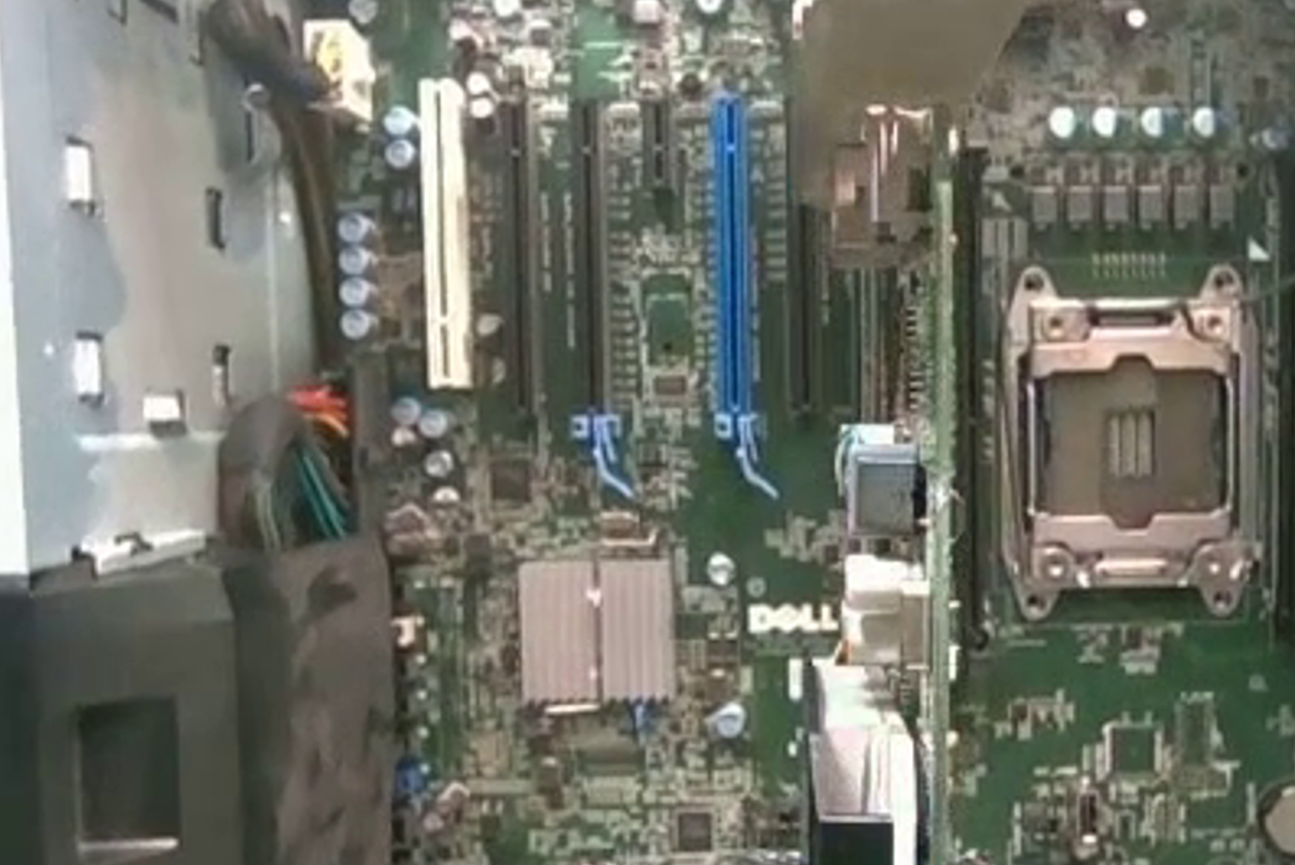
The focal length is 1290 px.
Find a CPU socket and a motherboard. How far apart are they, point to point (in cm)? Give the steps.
CPU socket: at (1127, 393), depth: about 37.6 cm
Motherboard: at (640, 403), depth: about 37.8 cm
Difference across the image: about 14.2 cm
Depth difference = 37.8 - 37.6 = 0.2 cm
Distance = sqrt(difference across the image^2 + depth difference^2) = sqrt(14.2^2 + 0.2^2) = 14.2 cm
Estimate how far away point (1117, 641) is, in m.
0.384
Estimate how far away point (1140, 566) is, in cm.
37.8
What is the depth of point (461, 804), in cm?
38.3
